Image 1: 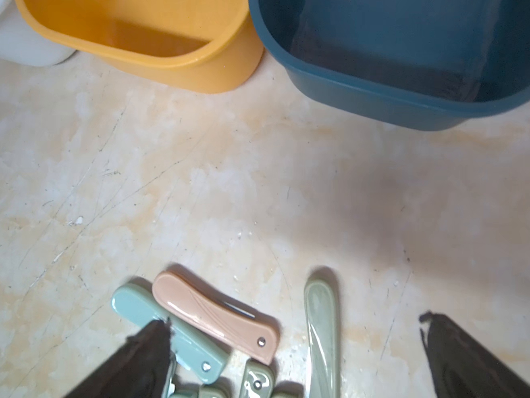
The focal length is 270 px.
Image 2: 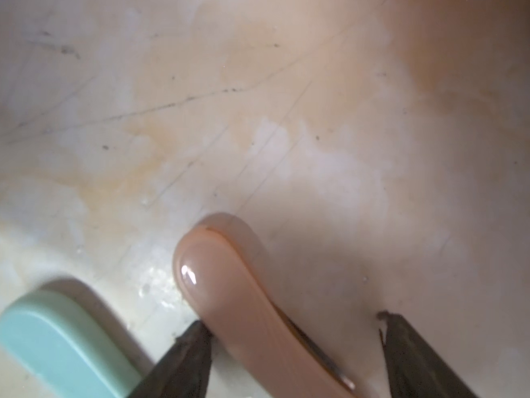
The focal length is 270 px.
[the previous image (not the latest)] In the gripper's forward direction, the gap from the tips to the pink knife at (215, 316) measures 0.07 m.
